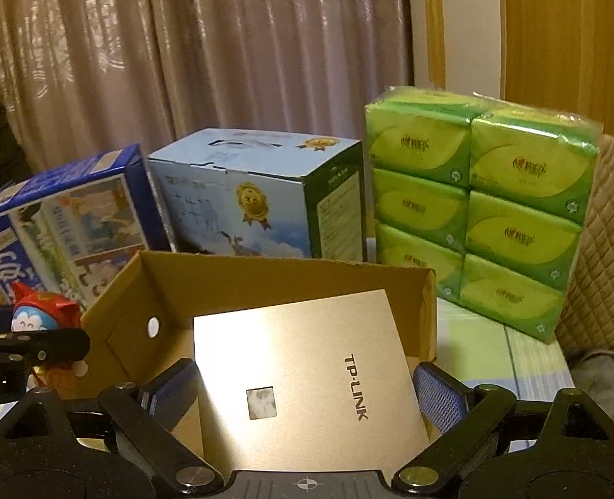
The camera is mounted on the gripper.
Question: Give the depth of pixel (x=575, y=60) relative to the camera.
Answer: 0.397 m.

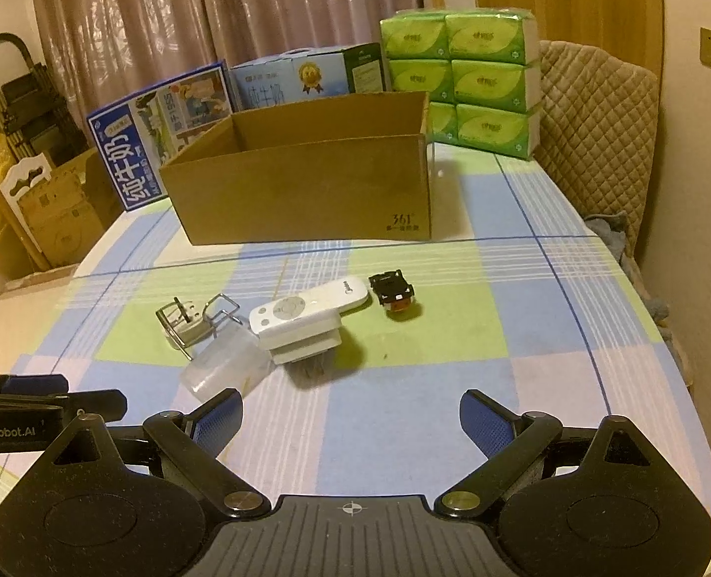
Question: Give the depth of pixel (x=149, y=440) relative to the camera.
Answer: 0.075 m.

